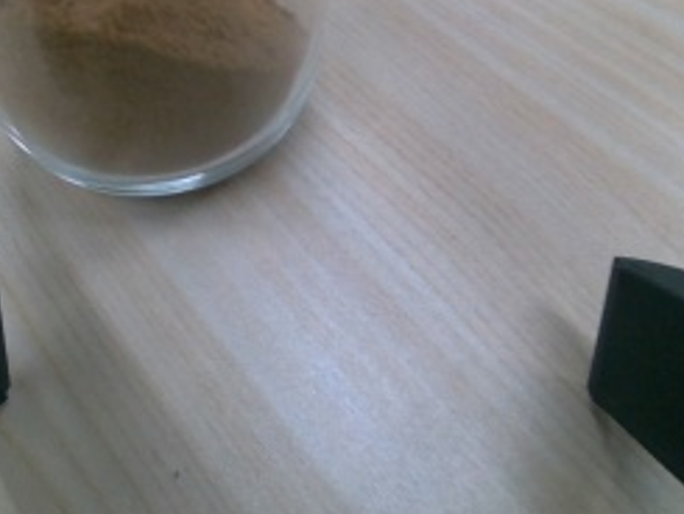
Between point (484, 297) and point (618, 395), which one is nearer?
point (618, 395)

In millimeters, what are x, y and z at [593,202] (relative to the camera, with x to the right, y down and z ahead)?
(64, -14, 169)

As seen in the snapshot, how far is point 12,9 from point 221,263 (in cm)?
7.1

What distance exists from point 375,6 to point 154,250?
107mm

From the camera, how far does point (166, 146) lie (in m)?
0.132

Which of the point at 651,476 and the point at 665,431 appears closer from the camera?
the point at 665,431

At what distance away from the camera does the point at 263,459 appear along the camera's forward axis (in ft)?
0.408

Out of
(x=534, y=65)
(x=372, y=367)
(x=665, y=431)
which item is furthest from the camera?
(x=534, y=65)

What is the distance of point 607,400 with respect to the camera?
0.376 feet

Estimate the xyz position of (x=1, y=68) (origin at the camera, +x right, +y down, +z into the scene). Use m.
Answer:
(-0.066, -0.037, 0.108)

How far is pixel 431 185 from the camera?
16.3 centimetres

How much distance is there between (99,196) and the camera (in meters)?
0.145

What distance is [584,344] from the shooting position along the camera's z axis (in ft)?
0.490

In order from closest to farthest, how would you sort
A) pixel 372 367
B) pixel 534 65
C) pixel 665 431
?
pixel 665 431 < pixel 372 367 < pixel 534 65

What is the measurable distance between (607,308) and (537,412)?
4.3 cm

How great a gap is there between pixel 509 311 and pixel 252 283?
0.198ft

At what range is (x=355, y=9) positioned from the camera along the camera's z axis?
190 mm

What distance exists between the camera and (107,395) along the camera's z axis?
4.87 inches

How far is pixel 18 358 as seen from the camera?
4.85 inches

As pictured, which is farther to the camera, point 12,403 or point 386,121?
point 386,121

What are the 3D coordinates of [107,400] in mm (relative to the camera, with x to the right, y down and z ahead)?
(-50, 31, 123)

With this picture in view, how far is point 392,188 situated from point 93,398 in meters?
0.089

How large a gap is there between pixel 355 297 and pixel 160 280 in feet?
0.150
